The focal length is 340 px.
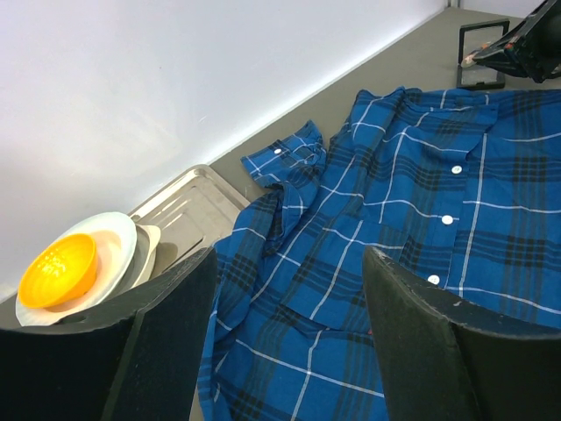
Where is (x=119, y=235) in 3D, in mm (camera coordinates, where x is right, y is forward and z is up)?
(-262, 540, -39)

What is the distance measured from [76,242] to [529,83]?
2.467ft

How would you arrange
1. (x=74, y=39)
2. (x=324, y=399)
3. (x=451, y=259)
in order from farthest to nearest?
(x=74, y=39)
(x=451, y=259)
(x=324, y=399)

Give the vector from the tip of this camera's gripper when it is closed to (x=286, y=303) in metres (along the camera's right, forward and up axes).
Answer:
(0.001, 0.267, -0.094)

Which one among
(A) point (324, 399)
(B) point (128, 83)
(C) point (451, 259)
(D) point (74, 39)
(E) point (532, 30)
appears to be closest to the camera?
(A) point (324, 399)

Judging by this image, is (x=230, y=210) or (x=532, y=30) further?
(x=230, y=210)

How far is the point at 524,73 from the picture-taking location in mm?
467

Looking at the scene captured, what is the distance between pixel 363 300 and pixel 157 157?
45.7 centimetres

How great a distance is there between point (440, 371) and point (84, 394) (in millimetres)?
70

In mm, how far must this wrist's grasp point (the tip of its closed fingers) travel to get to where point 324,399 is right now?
256

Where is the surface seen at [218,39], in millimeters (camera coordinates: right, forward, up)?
(-112, 579, 293)

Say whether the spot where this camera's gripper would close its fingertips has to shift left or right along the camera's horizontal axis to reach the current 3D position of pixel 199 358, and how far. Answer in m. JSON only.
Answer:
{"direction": "left", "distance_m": 0.032}

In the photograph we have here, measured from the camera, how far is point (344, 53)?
2.336 ft

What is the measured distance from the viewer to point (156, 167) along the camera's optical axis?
25.46 inches

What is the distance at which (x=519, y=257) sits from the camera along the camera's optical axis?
1.192 ft

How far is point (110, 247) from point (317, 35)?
539 mm

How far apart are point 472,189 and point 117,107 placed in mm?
549

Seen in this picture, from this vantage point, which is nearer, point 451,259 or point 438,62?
point 451,259

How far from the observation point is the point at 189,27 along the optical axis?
21.57 inches

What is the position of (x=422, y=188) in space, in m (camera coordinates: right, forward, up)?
(0.185, 0.461, 0.031)

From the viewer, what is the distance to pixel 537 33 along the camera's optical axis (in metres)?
0.425

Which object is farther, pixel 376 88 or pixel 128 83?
pixel 376 88

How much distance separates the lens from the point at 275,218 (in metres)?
0.485

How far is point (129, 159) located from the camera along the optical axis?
61.4 cm

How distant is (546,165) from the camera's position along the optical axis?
41.9 centimetres

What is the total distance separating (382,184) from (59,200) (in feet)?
1.779

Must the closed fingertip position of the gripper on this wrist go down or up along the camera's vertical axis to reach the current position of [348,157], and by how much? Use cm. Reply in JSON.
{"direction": "up", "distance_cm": 10.2}
